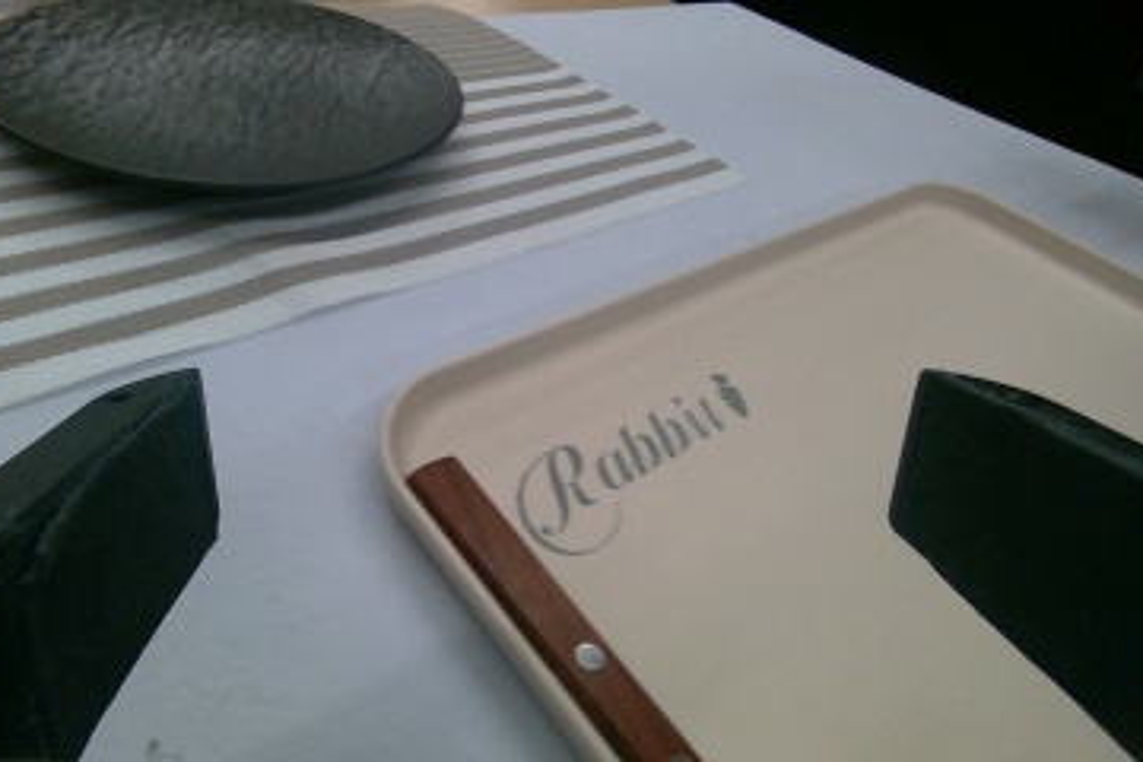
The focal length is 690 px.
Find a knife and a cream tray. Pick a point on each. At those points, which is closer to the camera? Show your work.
Knife: pixel (554, 630), depth ≈ 15.8 cm
Cream tray: pixel (827, 319), depth ≈ 28.0 cm
Compare the depths: 15.8 < 28.0
Answer: knife
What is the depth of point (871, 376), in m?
0.26
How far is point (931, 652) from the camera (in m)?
0.18
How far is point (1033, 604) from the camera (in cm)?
7.5
